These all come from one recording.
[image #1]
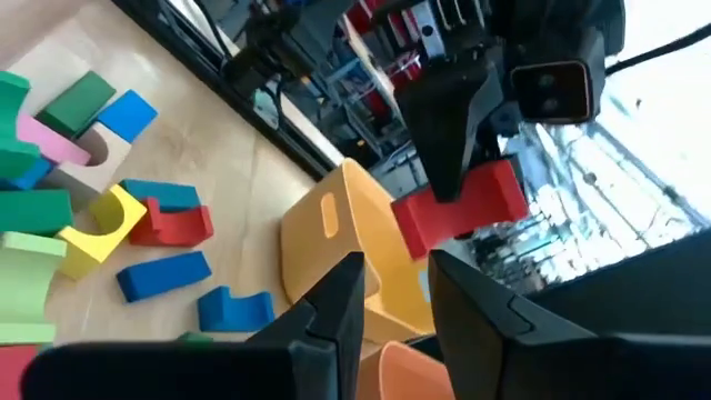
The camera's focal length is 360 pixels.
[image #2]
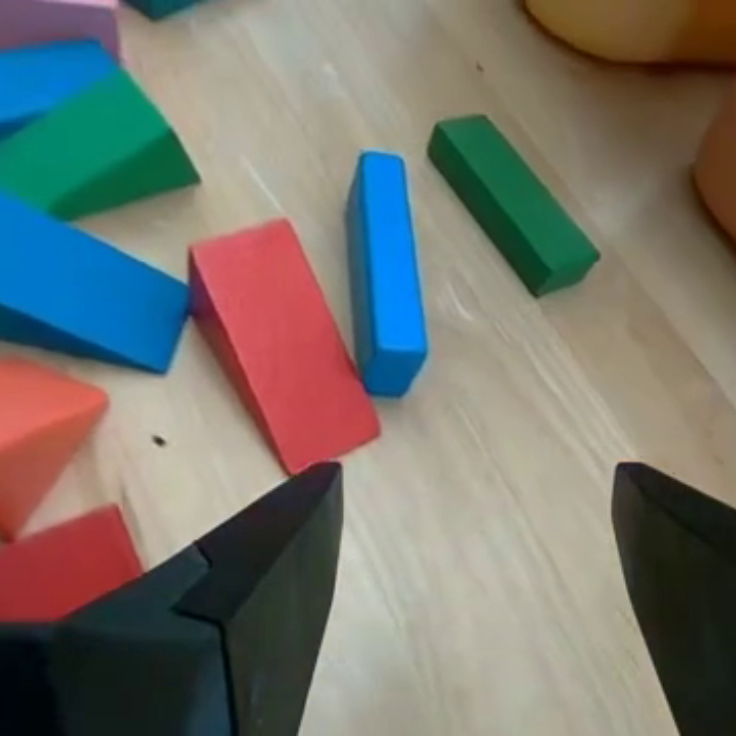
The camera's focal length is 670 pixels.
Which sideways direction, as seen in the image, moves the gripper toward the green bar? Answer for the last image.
Right

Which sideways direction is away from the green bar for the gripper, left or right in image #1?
Right

